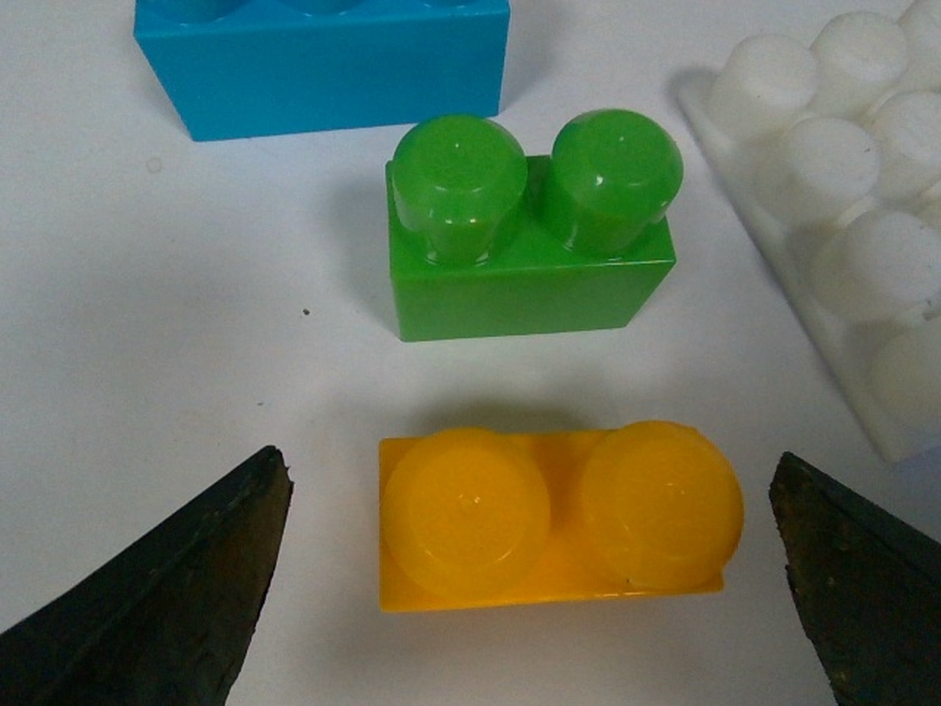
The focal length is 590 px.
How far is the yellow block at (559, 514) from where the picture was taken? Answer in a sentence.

The distance from the camera to the yellow block at (559, 514) is 10cm.

